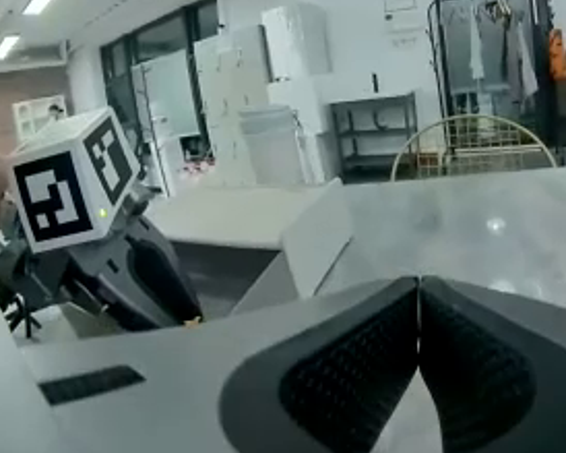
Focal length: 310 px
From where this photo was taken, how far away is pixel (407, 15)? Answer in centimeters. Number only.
207.0

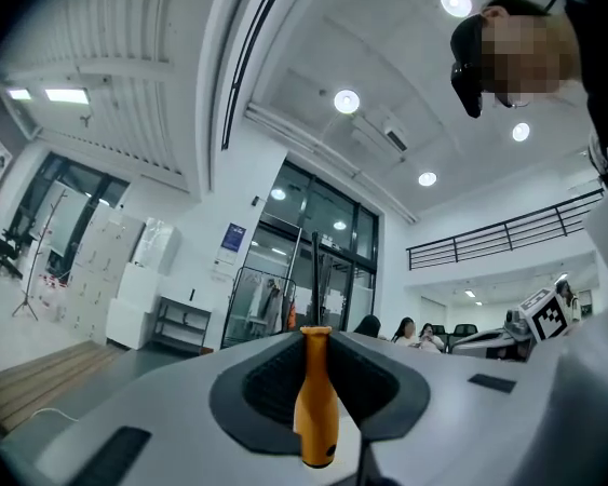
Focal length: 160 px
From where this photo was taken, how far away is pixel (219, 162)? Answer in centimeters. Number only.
279.1

